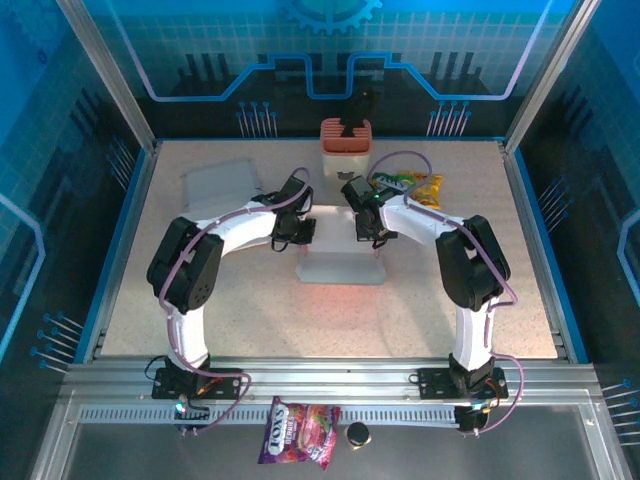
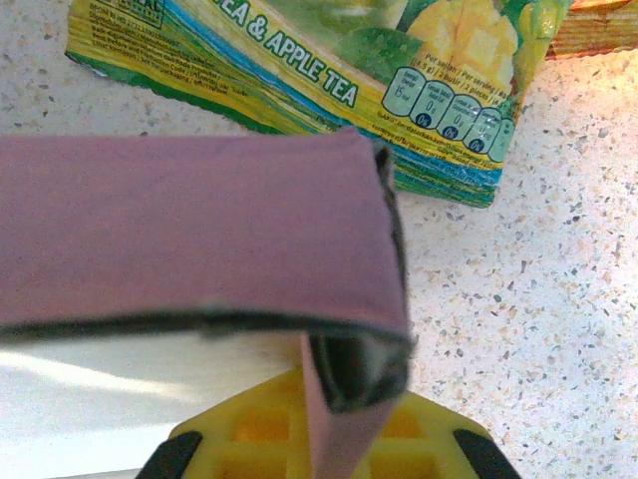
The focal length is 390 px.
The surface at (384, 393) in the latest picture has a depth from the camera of 7.5cm.
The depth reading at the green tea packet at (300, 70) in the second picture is 10.8cm.
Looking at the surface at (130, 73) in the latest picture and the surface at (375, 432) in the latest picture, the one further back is the surface at (130, 73) in the latest picture.
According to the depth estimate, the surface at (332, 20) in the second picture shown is 10.2cm from the camera.
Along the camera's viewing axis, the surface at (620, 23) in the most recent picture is 12.7cm out.
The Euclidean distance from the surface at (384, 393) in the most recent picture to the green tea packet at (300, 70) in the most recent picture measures 8.6cm.
